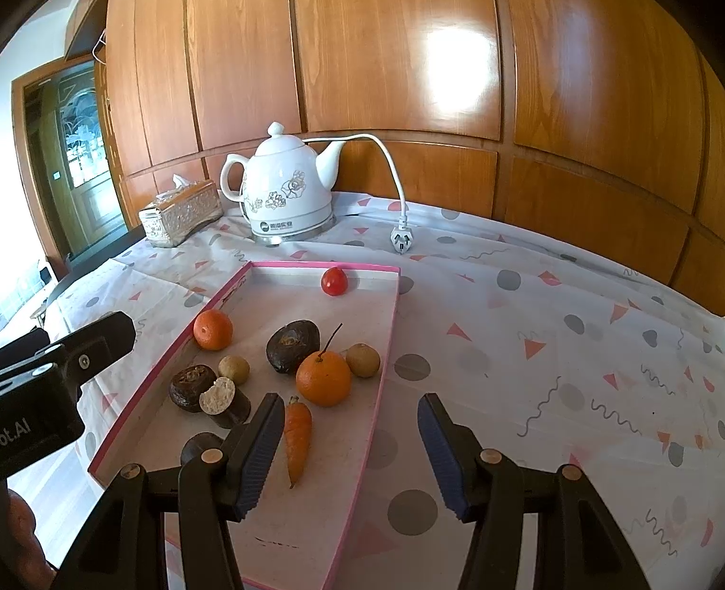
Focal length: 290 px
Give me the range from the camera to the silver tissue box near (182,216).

Roughly 20.5 inches.

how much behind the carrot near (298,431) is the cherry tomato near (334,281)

Depth difference is 5.4 inches.

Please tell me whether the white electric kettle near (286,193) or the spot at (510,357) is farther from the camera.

Farther: the white electric kettle near (286,193)

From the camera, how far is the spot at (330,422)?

It's about 7.5 inches away.

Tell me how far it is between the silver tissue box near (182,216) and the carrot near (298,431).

Best guess: 21.7 inches.

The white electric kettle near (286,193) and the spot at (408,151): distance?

Around 8.7 inches, point to point.

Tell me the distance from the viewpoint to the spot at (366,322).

11.0 inches.

